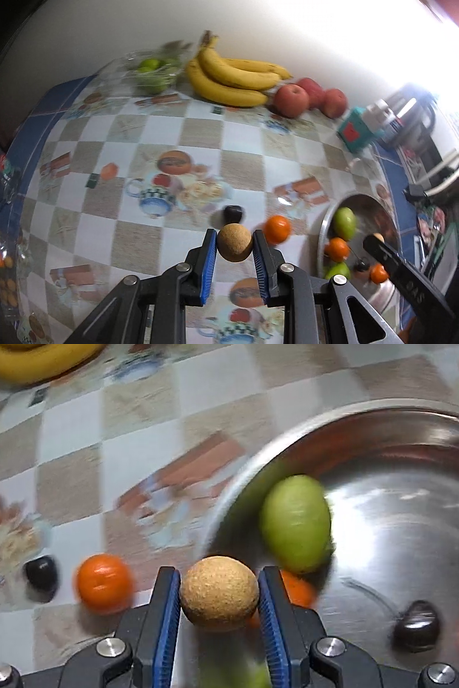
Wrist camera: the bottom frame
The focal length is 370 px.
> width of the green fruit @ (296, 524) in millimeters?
roughly 38 millimetres
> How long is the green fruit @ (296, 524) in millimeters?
roughly 53 millimetres
